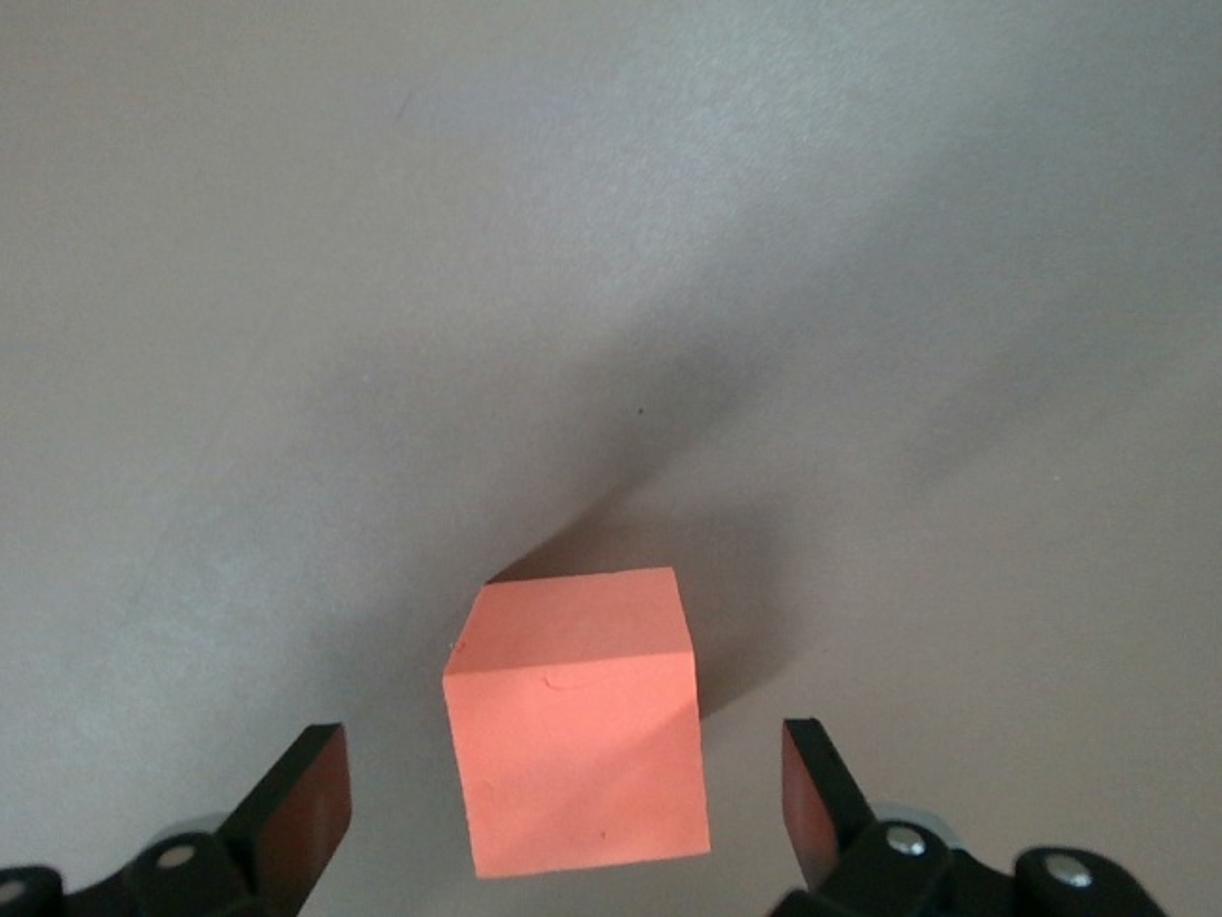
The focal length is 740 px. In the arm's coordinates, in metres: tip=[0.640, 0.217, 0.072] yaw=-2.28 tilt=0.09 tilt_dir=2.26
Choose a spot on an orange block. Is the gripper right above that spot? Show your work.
Orange block: pixel (579, 721)
Spot straight below the gripper: (567, 728)
Error right in the image ~ 0.002 m
Error up in the image ~ 0.002 m
Image right, in the arm's axes = (cos(yaw), sin(yaw)) = (cos(-2.28), sin(-2.28)) = (-0.651, -0.759)
Image up, in the arm's axes = (-sin(yaw), cos(yaw)) = (0.759, -0.651)
Move = error right * image right + error up * image up = 0.002 * (-0.651, -0.759) + 0.002 * (0.759, -0.651) = (0.000, -0.003) m
Target = tip + move = (0.640, 0.217) + (0.000, -0.003) = (0.640, 0.214) m
Distance to move = sqrt(0.000**2 + (-0.003)**2) = 0.003 m
Lined up (within 0.02 m)? 0.003 < 0.02, so yes
